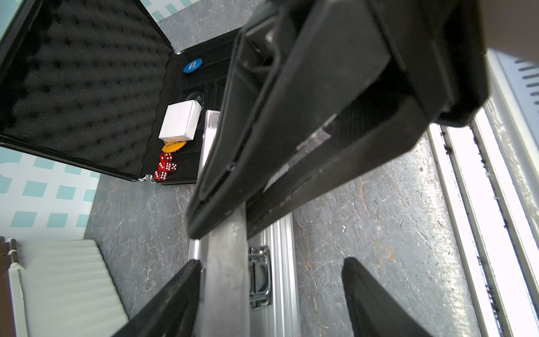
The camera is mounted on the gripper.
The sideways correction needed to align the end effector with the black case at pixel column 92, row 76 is 0.27 metres left.
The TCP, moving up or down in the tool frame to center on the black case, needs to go 0.07 metres up.
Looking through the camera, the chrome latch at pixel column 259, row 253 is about 0.11 metres away.
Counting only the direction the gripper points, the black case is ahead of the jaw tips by 0.24 metres.
